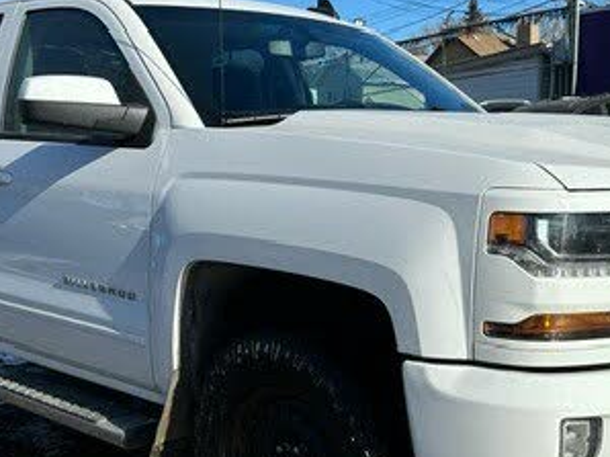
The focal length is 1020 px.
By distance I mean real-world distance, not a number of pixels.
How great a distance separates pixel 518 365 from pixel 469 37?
4430 centimetres

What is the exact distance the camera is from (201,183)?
3264 mm

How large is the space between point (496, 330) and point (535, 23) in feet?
108

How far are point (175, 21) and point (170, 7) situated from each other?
11 centimetres

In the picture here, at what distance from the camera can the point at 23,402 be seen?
400 cm

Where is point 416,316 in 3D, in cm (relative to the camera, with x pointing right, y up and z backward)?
(29, -23, -262)

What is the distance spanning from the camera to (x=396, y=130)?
3.07 m

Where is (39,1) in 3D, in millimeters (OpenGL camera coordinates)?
(-1098, 935, -4354)

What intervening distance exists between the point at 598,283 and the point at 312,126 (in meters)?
1.08

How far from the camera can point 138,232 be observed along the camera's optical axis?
348cm

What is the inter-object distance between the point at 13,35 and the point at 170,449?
200 centimetres

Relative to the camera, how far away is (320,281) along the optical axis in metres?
2.99

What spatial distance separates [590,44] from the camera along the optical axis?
2584cm

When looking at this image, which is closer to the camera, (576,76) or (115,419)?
(115,419)

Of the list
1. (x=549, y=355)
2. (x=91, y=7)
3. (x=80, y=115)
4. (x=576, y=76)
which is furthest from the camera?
(x=576, y=76)

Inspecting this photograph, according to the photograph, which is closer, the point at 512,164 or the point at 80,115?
the point at 512,164

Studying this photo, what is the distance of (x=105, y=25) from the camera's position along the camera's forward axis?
3902 mm

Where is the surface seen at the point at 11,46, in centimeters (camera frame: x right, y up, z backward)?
(-124, 77, -444)

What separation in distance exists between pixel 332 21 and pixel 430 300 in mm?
2308

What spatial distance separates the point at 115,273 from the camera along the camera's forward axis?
3.59 meters

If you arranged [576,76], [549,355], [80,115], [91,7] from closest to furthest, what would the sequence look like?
[549,355], [80,115], [91,7], [576,76]

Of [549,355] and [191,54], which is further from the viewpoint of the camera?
[191,54]

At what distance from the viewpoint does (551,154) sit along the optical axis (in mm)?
2710
